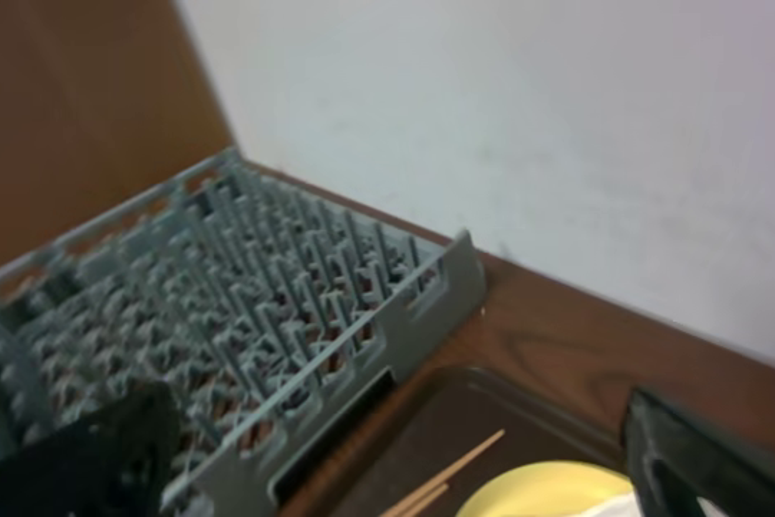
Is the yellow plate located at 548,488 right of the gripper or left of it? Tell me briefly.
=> I'm going with right.
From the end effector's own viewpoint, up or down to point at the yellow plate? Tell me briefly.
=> Head down to aim at the yellow plate.
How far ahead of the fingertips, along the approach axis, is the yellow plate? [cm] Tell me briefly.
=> The yellow plate: 18.0 cm.
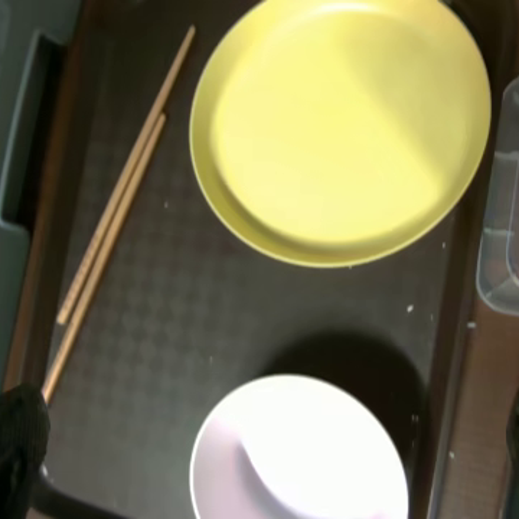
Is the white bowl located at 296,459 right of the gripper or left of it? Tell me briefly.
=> I'm going with right.
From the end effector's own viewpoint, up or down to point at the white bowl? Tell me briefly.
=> Head down to aim at the white bowl.
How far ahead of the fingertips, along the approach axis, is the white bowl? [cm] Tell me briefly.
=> The white bowl: 14.2 cm.
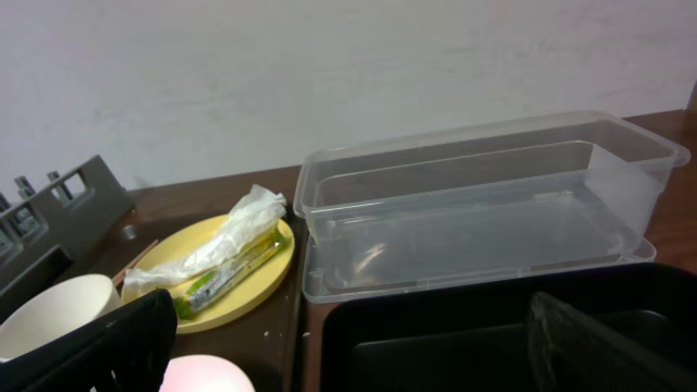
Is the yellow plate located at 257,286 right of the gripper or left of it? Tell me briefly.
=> I'm going with left.
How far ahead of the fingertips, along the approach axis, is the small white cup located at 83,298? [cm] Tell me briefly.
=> The small white cup located at 83,298: 15.0 cm.
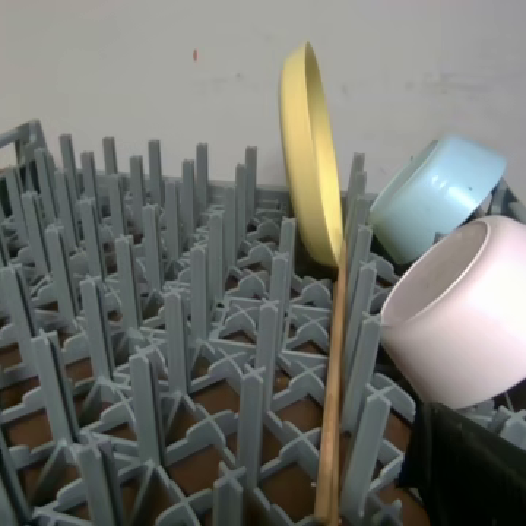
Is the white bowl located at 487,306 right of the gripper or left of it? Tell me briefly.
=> I'm going with right.
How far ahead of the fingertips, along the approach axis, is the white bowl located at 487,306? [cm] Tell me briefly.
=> The white bowl located at 487,306: 12.2 cm.
